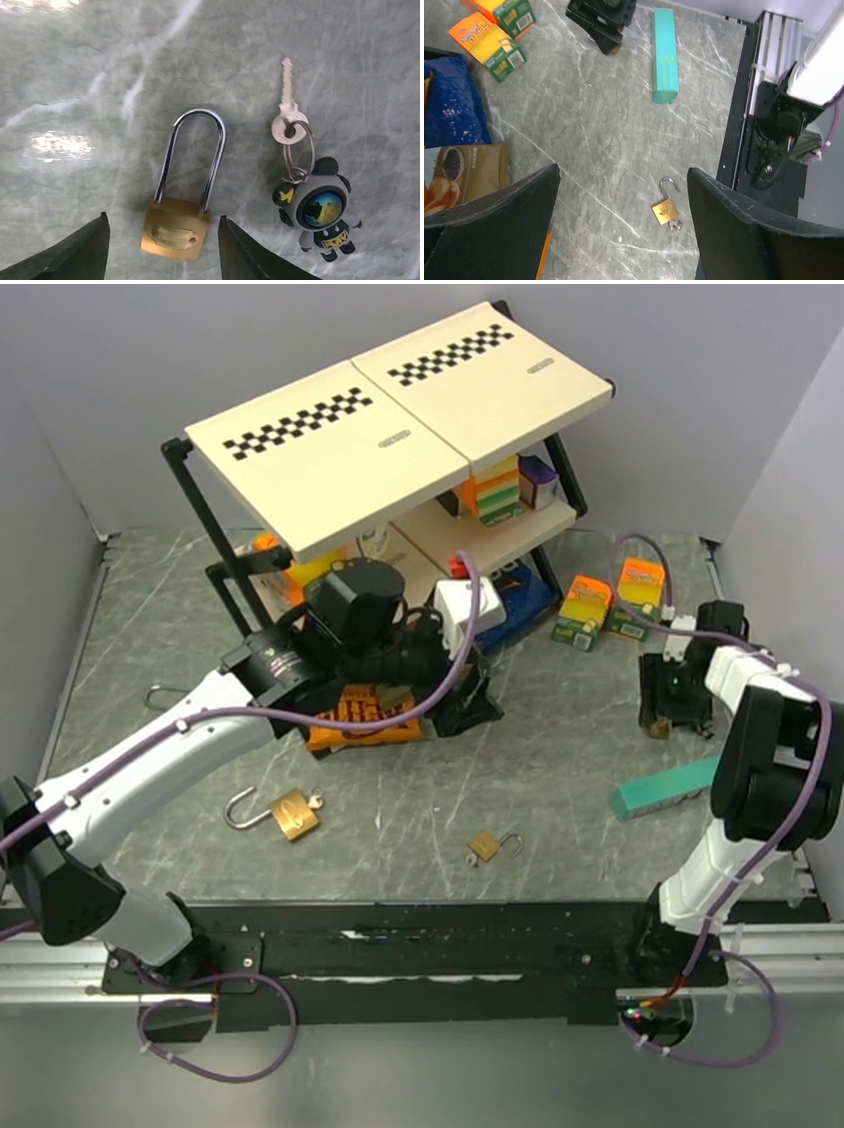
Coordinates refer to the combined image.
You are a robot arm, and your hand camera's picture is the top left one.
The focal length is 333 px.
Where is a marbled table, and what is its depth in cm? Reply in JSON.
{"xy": [24, 84], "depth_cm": 13.9}
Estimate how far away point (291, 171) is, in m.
0.14
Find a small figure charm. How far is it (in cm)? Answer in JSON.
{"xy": [317, 209], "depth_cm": 13.5}
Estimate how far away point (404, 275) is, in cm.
17.5
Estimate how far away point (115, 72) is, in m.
0.14
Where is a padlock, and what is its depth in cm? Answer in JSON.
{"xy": [176, 223], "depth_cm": 15.4}
